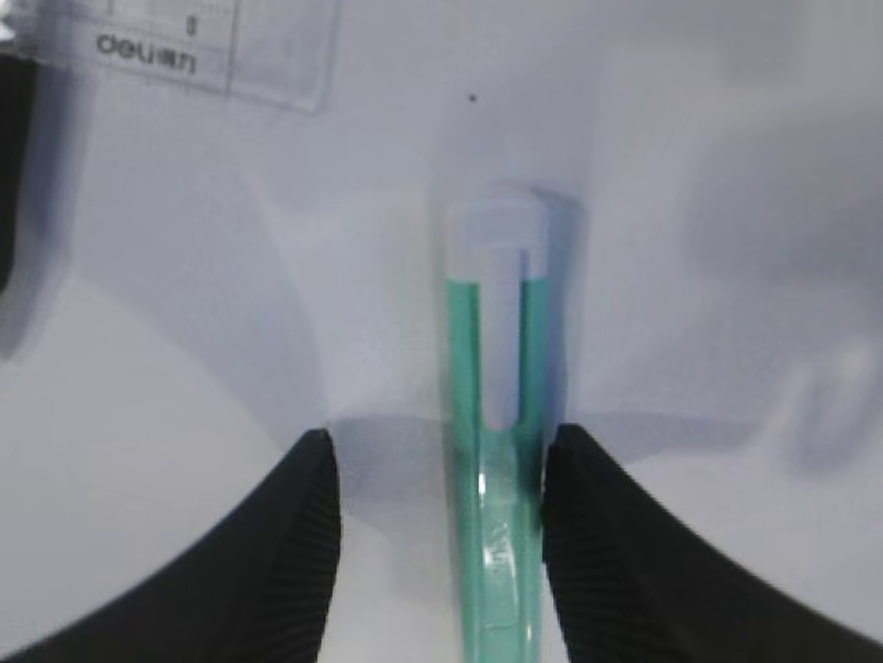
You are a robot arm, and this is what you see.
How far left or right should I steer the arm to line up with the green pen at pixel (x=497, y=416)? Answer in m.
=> Right: 0.010 meters
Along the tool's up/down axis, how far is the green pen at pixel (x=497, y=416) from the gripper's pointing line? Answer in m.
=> Up: 0.012 meters
